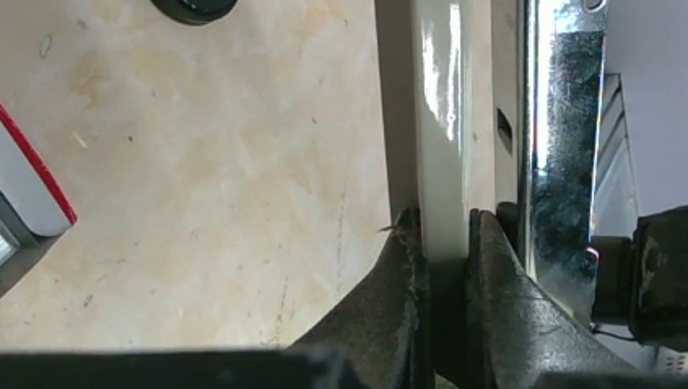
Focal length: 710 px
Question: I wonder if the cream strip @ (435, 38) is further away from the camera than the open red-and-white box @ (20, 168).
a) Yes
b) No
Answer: b)

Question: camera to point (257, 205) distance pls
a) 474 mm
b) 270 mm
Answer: b)

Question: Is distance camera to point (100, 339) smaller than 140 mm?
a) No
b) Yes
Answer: a)

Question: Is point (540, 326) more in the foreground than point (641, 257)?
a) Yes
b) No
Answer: a)

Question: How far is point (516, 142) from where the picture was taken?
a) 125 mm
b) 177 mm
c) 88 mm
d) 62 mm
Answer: a)

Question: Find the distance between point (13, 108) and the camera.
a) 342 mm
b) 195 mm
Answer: b)

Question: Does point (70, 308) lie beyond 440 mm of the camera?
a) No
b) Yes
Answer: a)

